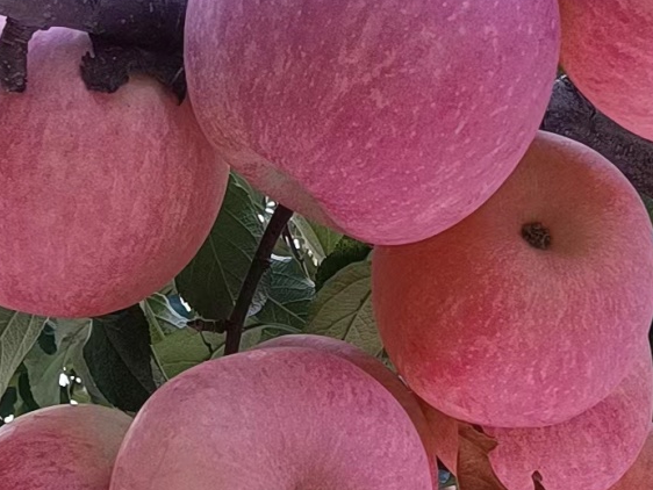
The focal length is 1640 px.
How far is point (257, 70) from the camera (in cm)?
33.7
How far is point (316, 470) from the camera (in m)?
0.384
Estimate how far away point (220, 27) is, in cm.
34.2
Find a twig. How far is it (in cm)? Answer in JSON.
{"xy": [255, 276], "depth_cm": 41.9}
